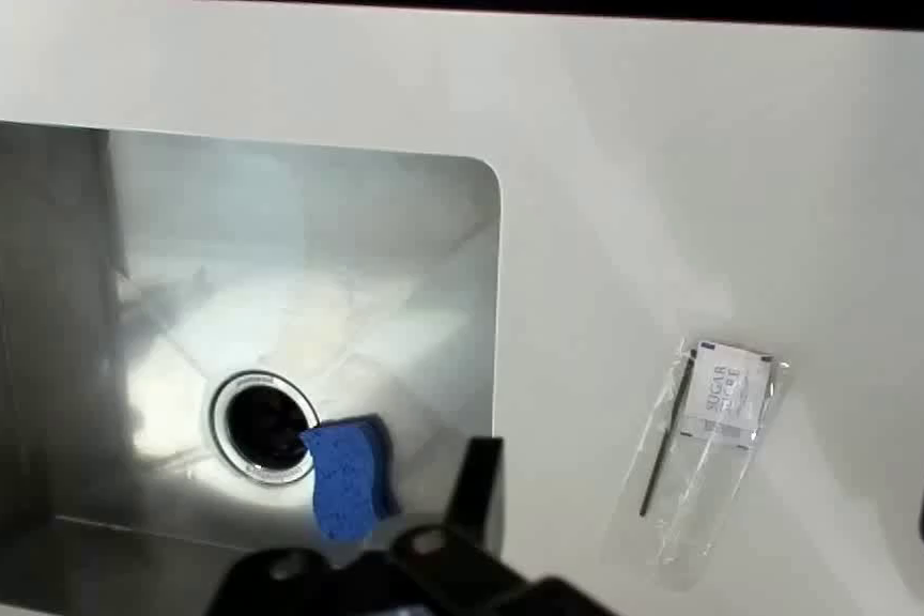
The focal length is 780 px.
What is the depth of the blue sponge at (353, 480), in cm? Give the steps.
Real size: about 7.4 cm
Endpoints: (313, 487), (389, 474)
Apparent size = sqrt((389 - 313)^2 + (487 - 474)^2) = 77 px
Depth = focal length * real size / apparent size = 780 * 7.4 / 77 = 75.0 cm
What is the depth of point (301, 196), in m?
0.693
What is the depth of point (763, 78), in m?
0.427
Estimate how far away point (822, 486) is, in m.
0.491
